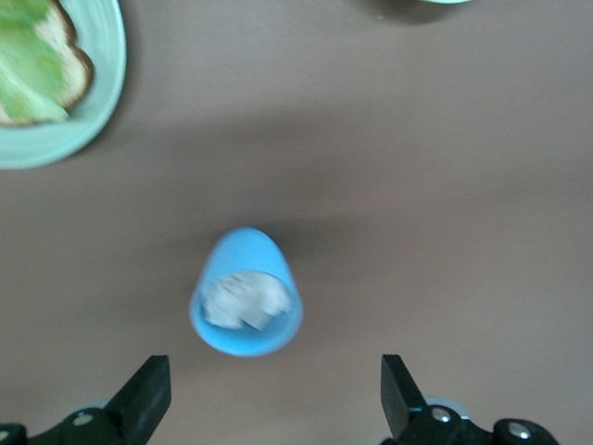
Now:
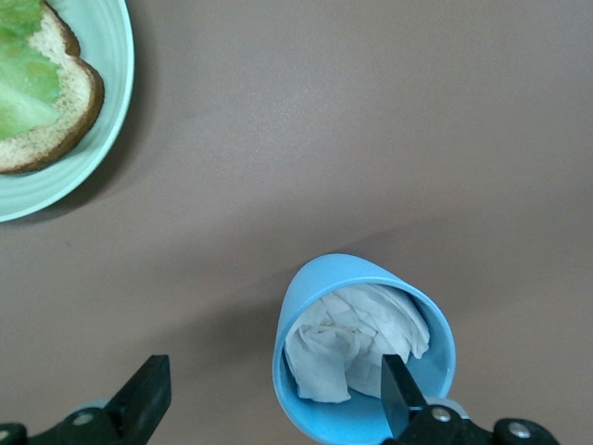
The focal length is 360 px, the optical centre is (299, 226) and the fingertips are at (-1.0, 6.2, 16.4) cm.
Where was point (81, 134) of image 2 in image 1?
[72, 107]
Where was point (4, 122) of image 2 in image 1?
[20, 107]
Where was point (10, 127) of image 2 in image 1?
[25, 112]
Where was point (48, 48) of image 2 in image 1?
[52, 38]
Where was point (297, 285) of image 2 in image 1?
[217, 256]
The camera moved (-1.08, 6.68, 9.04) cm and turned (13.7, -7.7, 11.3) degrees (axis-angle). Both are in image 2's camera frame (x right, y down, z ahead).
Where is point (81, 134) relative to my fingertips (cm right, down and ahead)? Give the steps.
Match in image 1: (72, 107)
Lens distortion: small
With the camera's turn undone = (72, 107) rotated by (-13.7, 7.7, -11.3) degrees = (132, 239)
Disparity in y = 239 − 134 = 105 px
Pixels from centre = 239 − 226 = 13 px
Depth = (focal length × move down − pixels from centre × move ahead) / disparity = (360 × 6.68 − 13 × 9.04) / 105 = (2404.8 − 117.52) / 105 = 2287.28 / 105 = 21.8 cm
Right of the camera ≈ -13.4 cm
Down from the camera ≈ -5.6 cm
From the fingertips = (right, down, depth) − fingertips = (-13.4, -5.6, 21.8) − (-1.0, 6.2, 16.4) = (-12.4, -11.8, 5.4) cm
If I closed now, would that point be between the fingertips? no
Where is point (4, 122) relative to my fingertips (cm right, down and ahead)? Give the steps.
Match in image 1: (20, 107)
Lens distortion: small
With the camera's turn undone = (20, 107) rotated by (-13.7, 7.7, -11.3) degrees = (90, 248)
Disparity in y = 248 − 122 = 126 px
Pixels from centre = 248 − 226 = 22 px
Depth = (focal length × move down − pixels from centre × move ahead) / disparity = (360 × 6.68 − 22 × 9.04) / 126 = (2404.8 − 198.88) / 126 = 2205.92 / 126 = 17.5 cm
Right of the camera ≈ -14.5 cm
Down from the camera ≈ -5.1 cm
From the fingertips = (right, down, depth) − fingertips = (-14.5, -5.1, 17.5) − (-1.0, 6.2, 16.4) = (-13.5, -11.3, 1.1) cm
If I closed now, would that point be between the fingertips? no
